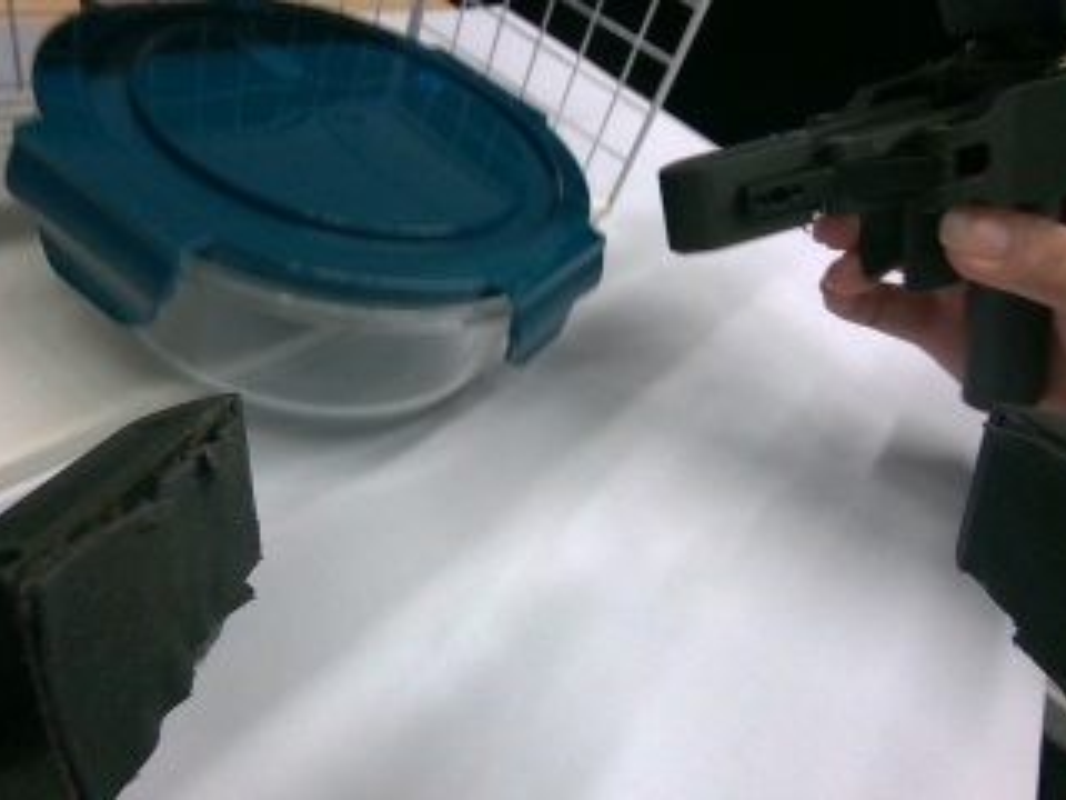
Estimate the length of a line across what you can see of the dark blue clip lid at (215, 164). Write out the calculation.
Actual span ~ 15.6 cm
Edge pixels: (13, 145), (587, 199)
Span in the image = sqrt((587 - 13)**2 + (199 - 145)**2) = 577 px
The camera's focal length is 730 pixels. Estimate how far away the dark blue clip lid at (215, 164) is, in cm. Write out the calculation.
Distance from the camera = focal length * actual span / span in the image = 730 * 15.6 / 577 = 19.7 cm
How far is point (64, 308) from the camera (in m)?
0.211
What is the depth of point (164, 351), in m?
0.188
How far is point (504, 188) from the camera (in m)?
0.230
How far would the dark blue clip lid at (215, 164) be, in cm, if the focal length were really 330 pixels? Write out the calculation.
Distance from the camera = focal length * actual span / span in the image = 330 * 15.6 / 577 = 8.9 cm
